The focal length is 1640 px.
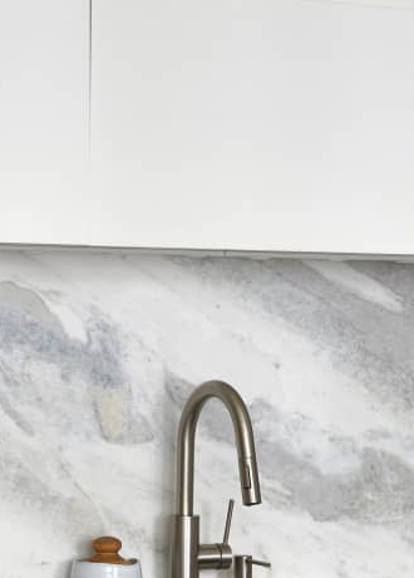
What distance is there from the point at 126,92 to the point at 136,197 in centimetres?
17

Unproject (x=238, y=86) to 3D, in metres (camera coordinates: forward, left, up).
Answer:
(2.71, -0.05, 0.33)

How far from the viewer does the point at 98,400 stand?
9.68 ft

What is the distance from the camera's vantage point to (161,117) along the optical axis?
2646 mm

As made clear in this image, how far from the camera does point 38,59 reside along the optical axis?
257 centimetres

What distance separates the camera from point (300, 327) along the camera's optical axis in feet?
10.3

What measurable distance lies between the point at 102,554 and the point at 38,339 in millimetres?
397

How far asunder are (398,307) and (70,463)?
0.75 m

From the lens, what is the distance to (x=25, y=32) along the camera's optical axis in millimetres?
2565

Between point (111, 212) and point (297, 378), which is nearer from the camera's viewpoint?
point (111, 212)

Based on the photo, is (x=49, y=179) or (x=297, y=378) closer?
(x=49, y=179)

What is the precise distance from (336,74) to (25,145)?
22.4 inches

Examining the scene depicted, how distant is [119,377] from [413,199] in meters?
0.62

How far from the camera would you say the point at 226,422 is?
3.05 m

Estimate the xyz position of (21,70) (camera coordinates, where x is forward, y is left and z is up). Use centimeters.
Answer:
(256, 29, 33)

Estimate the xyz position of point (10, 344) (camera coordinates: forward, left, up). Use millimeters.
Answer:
(2893, 347, -98)

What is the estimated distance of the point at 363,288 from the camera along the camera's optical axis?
3.21 m

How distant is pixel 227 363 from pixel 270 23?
26.2 inches

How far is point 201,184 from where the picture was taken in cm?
267

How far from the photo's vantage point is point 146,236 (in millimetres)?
2635
